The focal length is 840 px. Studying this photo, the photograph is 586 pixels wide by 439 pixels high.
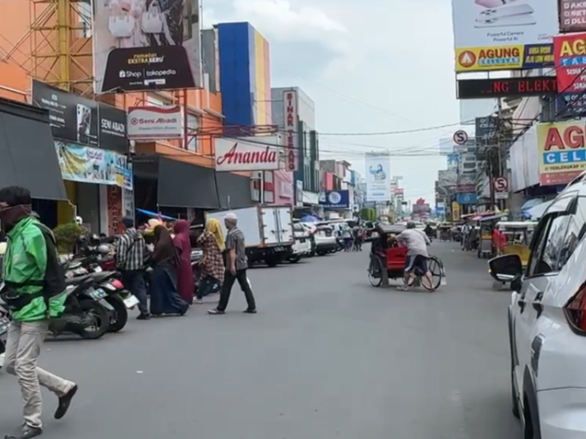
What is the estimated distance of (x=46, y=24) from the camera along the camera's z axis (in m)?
28.0

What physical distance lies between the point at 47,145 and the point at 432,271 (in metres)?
10.1

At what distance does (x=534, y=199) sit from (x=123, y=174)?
58.6 feet

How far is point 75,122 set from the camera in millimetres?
24070

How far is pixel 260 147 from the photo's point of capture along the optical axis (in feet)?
129

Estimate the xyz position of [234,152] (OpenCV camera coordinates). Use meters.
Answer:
(-2.72, -3.15, 39.17)

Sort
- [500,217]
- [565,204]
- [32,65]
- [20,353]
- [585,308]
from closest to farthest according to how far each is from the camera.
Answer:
[585,308], [565,204], [20,353], [32,65], [500,217]

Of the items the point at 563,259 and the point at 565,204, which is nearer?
the point at 563,259

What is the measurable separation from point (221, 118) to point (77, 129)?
21.1 meters

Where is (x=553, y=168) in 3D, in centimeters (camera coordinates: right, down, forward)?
(897, -177, 2857)

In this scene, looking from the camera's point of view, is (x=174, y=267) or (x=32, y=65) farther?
(x=32, y=65)

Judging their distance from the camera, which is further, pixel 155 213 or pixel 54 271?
pixel 155 213

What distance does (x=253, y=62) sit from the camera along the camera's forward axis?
51.6 meters

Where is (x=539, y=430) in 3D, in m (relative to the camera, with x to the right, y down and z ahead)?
(1.16, 0.99, 3.91)

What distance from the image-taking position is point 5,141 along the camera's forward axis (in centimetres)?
1939

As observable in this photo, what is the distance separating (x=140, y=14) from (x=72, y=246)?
535 inches

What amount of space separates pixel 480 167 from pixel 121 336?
216 feet

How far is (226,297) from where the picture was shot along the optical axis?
579 inches

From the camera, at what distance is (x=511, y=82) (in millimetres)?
34116

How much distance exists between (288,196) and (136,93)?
98.1ft

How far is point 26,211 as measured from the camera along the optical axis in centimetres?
660

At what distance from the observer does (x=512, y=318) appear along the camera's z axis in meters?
6.30

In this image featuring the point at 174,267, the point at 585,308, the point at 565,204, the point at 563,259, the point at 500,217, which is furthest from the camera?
the point at 500,217
